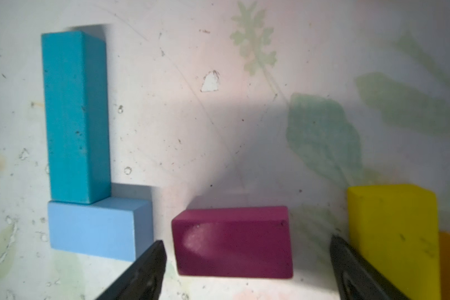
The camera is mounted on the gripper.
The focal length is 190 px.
Input: How far apart are the fingertips and the magenta block at (x=232, y=242)? A rough figure will do. Reply in plain English.
Output: 1 cm away.
Input: Do you need to move left to be aligned with the light blue block at (x=92, y=226)? Return a boolean.
Output: True
